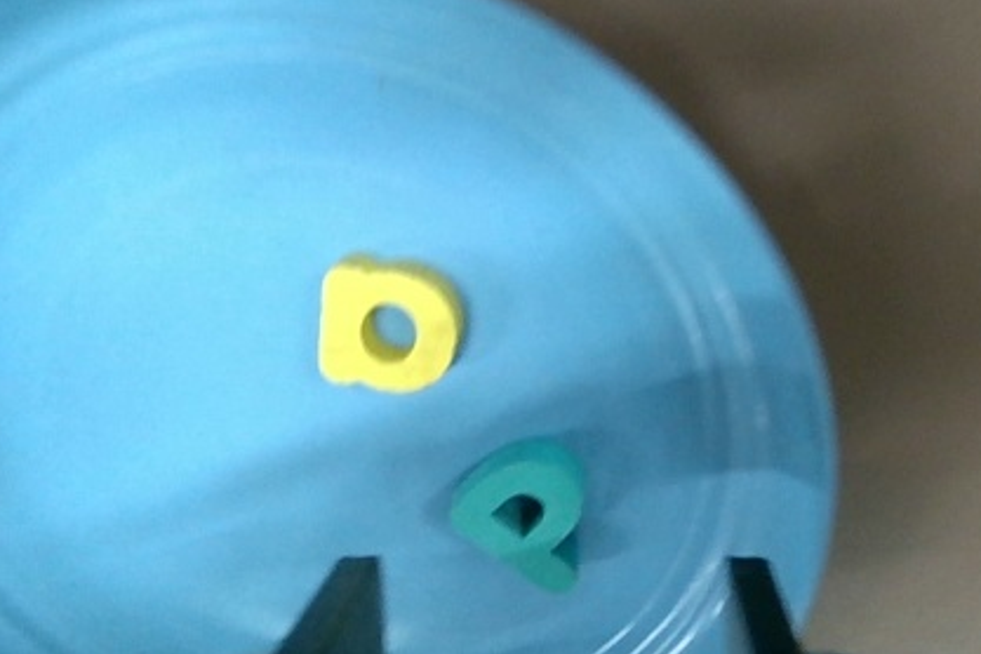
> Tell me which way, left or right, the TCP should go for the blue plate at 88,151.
left
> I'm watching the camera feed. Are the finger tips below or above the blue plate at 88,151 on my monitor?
below
